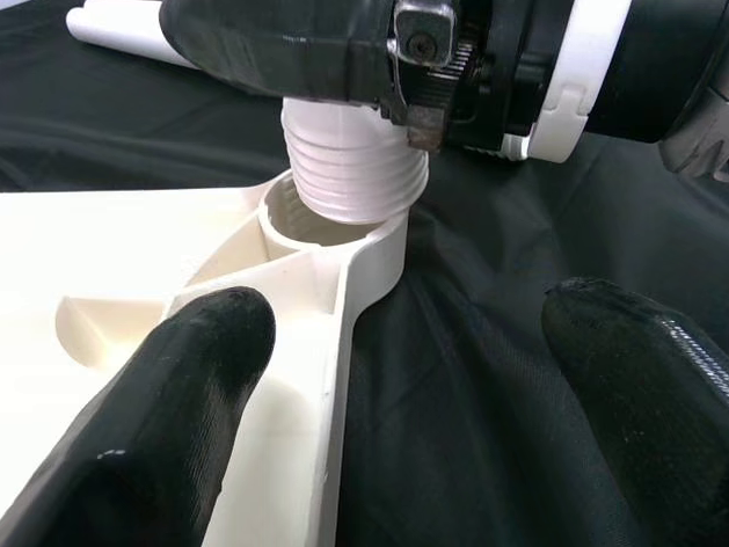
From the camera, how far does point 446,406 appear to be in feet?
0.645

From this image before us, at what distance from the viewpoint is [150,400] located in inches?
2.39

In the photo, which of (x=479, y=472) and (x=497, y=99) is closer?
(x=497, y=99)

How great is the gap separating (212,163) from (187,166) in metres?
0.016

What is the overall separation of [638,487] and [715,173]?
0.081m

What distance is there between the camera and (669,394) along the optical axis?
64mm

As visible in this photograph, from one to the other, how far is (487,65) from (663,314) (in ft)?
0.201

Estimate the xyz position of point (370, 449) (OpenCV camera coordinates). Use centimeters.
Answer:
(0.2, 6.9, 18.5)

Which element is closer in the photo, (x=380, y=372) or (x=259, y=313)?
(x=259, y=313)

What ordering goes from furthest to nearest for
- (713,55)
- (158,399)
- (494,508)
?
1. (494,508)
2. (713,55)
3. (158,399)

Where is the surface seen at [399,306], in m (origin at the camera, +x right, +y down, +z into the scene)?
(0.018, 0.017, 0.238)

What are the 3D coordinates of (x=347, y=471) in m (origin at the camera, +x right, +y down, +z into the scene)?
(-0.007, 0.075, 0.180)

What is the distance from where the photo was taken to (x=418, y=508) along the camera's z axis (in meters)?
0.169

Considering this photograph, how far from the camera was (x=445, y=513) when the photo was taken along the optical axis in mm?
167

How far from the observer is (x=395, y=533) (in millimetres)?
163

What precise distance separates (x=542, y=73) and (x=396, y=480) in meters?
0.145

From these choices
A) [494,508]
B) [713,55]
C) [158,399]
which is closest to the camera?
[158,399]

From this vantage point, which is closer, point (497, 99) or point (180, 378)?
point (180, 378)

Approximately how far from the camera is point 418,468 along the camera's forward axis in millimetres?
179

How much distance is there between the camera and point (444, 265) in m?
0.253

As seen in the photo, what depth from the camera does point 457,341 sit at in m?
0.220

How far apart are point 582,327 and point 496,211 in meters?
0.202

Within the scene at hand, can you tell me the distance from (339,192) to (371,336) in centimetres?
8.3
